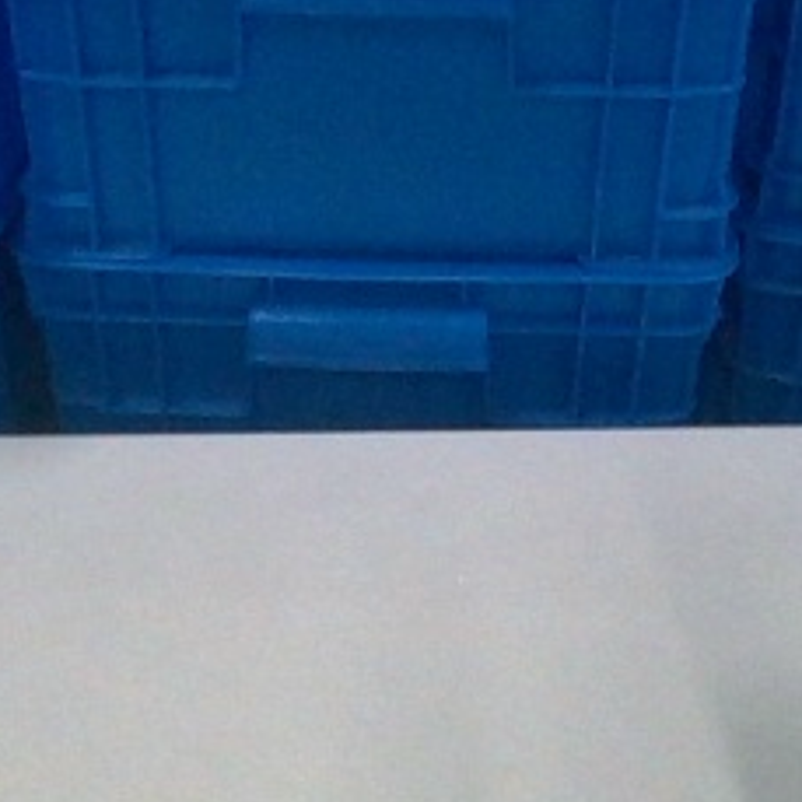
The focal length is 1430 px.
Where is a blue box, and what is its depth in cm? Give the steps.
Position in the image: (183, 341)
Edges: (44, 330), (698, 356)
Apparent span = √((698 − 44)² + (356 − 330)²) = 655 px
True span ≈ 29.1 cm
Depth = focal length × true span ÷ apparent span = 1430 × 29.1 ÷ 655 = 63.5 cm
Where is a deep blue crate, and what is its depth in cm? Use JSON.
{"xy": [450, 61], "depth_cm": 56.2}
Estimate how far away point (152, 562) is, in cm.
52.0
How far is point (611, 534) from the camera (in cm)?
53.4
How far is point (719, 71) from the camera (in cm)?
57.0
